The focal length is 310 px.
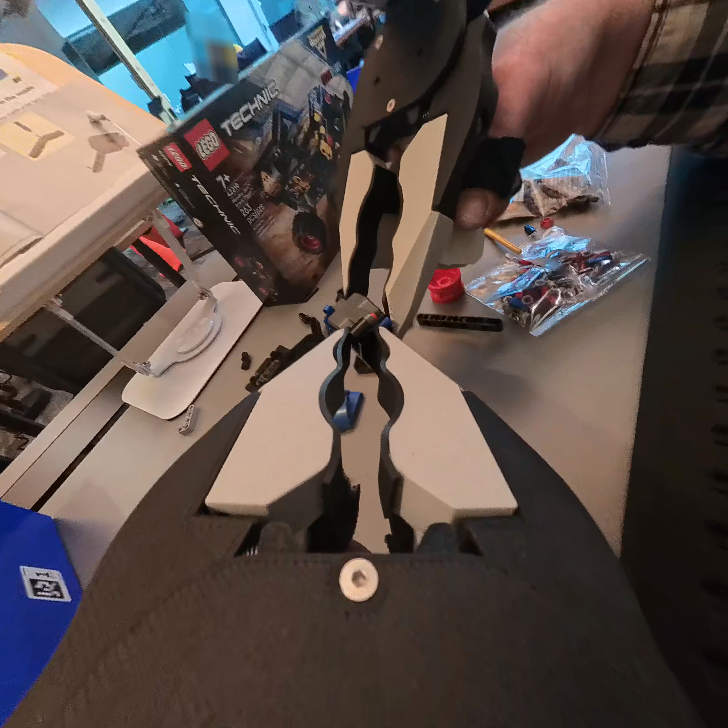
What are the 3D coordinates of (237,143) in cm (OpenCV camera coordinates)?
(-11.7, -20.5, 28.9)

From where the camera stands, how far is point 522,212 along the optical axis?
0.301 m

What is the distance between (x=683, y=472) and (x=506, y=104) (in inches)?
7.15

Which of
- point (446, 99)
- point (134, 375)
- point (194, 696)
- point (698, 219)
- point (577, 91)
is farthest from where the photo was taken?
point (134, 375)

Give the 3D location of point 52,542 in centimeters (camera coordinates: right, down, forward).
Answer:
(-29.3, 16.9, 29.1)

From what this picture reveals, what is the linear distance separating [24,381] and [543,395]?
12.257 ft

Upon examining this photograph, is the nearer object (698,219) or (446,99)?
(446,99)

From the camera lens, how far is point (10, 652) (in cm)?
17.1

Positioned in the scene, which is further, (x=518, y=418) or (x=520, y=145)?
(x=518, y=418)

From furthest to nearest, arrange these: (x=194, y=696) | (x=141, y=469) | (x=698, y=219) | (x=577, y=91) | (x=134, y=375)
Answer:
1. (x=134, y=375)
2. (x=141, y=469)
3. (x=698, y=219)
4. (x=577, y=91)
5. (x=194, y=696)

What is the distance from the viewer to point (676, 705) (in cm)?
4.1

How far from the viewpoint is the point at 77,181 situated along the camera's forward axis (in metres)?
0.302

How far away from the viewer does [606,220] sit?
0.261m

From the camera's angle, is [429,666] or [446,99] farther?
[446,99]

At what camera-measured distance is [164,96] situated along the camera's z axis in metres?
4.690

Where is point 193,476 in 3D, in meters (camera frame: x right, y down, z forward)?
(-0.038, 0.025, 0.069)

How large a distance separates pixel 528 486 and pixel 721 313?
19.1cm

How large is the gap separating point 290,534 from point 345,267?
0.517ft

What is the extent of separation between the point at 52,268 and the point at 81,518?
0.802 ft

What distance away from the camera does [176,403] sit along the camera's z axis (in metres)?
0.360

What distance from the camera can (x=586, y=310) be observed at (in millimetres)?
221

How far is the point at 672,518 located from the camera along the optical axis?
131 millimetres

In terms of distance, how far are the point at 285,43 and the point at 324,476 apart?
436 mm
